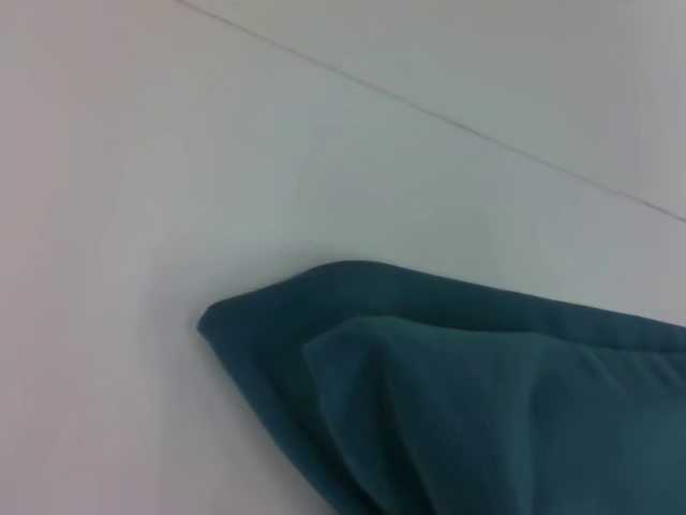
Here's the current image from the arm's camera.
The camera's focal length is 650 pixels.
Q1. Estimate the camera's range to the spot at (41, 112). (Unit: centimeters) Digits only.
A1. 23.5

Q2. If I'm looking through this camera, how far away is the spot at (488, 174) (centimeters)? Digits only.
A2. 34.9

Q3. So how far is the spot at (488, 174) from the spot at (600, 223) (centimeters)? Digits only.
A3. 8.1

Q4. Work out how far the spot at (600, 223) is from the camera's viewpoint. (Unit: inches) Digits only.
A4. 14.9

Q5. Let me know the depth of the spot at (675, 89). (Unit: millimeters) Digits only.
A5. 533

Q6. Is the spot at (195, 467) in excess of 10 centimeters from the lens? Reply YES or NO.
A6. YES

